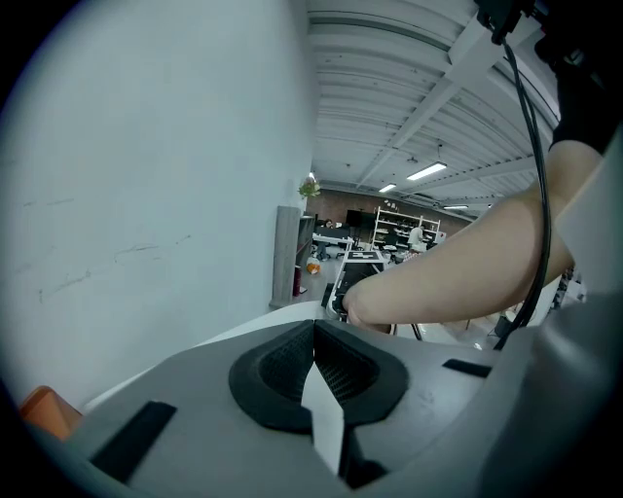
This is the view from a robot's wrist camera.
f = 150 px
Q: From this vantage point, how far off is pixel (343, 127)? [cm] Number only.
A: 214.9
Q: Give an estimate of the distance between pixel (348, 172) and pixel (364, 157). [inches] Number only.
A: 43.2
